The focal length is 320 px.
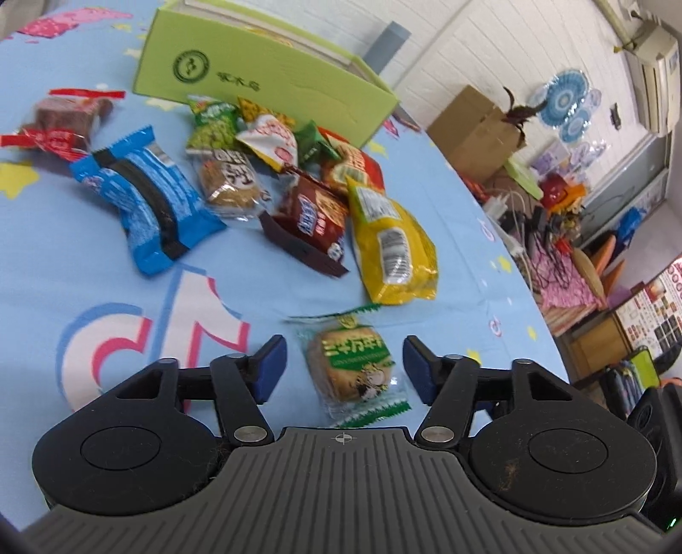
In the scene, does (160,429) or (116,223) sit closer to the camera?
(160,429)

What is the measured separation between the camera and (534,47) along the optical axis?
2.492 ft

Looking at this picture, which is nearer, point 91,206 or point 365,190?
point 91,206

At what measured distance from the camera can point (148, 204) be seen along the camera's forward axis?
0.148 m

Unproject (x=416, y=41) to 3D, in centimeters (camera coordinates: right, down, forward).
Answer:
(19.2, -63.2, 70.9)

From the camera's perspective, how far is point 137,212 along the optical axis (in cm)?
14.6

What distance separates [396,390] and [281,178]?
0.177m

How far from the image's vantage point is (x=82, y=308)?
118 mm

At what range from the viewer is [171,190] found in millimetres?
165

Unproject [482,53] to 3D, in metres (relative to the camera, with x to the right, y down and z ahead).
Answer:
(0.426, -0.677, 0.770)

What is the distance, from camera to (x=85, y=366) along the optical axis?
10.6cm

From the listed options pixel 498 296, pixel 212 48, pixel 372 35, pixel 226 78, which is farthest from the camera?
pixel 372 35

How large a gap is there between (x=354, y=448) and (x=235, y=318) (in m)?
0.133

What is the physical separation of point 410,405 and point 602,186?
2401 millimetres

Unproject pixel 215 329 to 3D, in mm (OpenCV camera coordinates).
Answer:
(-73, 34, 160)

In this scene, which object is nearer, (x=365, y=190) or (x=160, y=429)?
(x=160, y=429)

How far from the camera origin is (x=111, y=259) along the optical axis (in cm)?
14.1

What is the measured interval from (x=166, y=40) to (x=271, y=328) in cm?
26.5

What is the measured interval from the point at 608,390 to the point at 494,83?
2161mm

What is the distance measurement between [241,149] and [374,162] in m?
0.142

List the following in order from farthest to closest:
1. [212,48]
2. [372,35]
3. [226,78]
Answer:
[372,35]
[226,78]
[212,48]

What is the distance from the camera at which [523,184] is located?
1066 mm

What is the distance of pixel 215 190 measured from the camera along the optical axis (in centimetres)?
18.8
